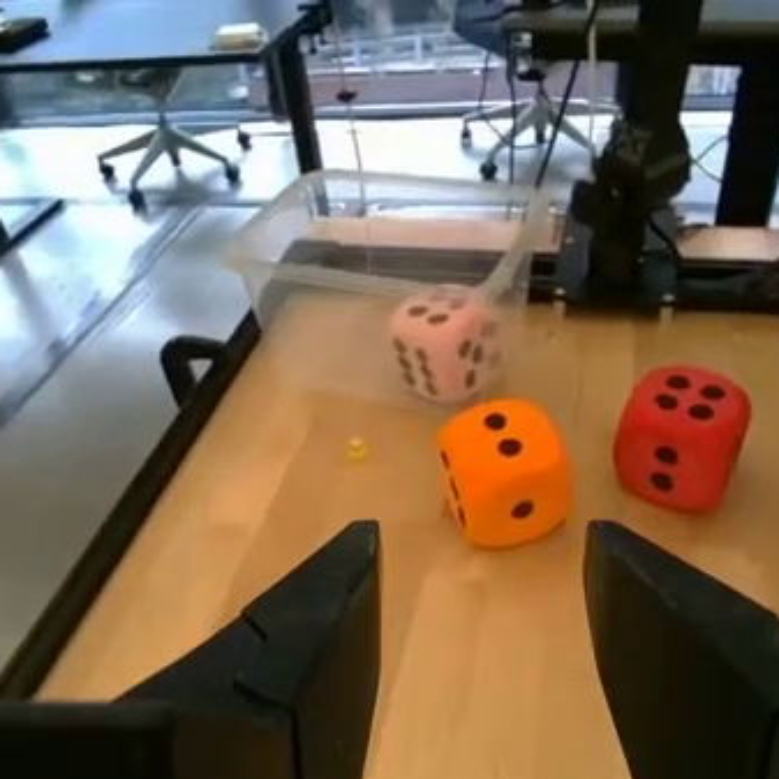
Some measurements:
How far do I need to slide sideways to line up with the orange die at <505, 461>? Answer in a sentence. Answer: To line the gripper up with the orange die at <505, 461>, it needs to move 5.6 centimeters to the right.
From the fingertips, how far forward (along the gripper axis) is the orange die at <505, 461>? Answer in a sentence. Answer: Projected onto the approach axis, the distance from the fingertips to the orange die at <505, 461> comes to 38.1 centimeters.
